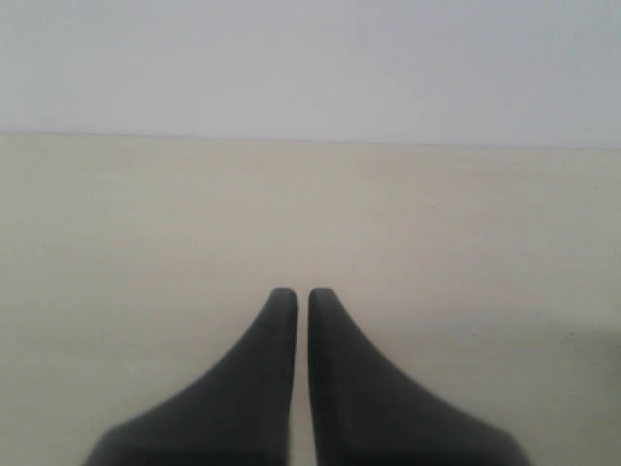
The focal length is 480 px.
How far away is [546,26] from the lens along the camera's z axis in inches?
23.58

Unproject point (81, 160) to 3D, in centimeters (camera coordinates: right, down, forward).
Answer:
(-29.6, -6.6, 62.9)

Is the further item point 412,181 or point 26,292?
point 412,181

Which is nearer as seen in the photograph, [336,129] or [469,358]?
[469,358]

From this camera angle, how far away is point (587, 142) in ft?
2.242

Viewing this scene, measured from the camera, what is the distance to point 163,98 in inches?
26.30

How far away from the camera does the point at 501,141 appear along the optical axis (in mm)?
687

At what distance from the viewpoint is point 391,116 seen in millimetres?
671

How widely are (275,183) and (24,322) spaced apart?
0.989 feet

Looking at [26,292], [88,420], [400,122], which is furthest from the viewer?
[400,122]

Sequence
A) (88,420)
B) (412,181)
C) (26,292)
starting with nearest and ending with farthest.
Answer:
(88,420)
(26,292)
(412,181)

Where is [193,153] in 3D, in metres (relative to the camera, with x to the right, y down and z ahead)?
(-0.158, -0.079, 0.656)

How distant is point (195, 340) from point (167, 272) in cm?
9.1

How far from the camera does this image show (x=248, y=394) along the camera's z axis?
2.68 inches

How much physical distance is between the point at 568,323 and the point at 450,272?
102 millimetres

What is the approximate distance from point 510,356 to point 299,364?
30.5cm

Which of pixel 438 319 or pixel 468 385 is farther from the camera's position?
pixel 438 319

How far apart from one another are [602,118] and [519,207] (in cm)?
23.3

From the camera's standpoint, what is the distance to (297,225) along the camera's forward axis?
510 mm

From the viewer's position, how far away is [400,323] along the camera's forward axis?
390 millimetres

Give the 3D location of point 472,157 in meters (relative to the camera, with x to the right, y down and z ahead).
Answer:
(0.225, -0.074, 0.659)

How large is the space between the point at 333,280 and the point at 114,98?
0.436 metres

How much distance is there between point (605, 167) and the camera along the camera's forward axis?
0.638 metres
